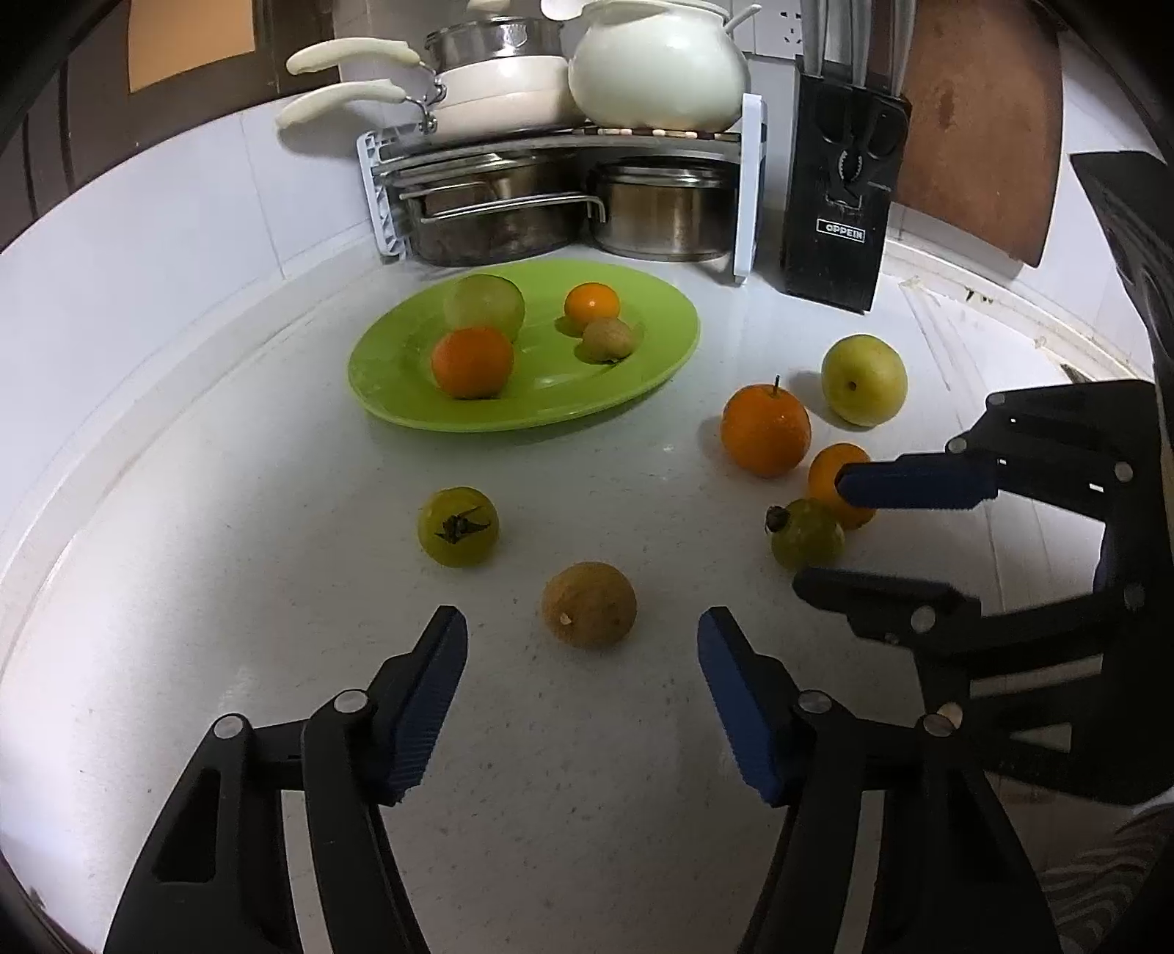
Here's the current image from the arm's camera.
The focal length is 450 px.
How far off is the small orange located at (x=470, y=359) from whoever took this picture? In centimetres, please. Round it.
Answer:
21
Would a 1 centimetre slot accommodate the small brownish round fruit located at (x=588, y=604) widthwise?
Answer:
no
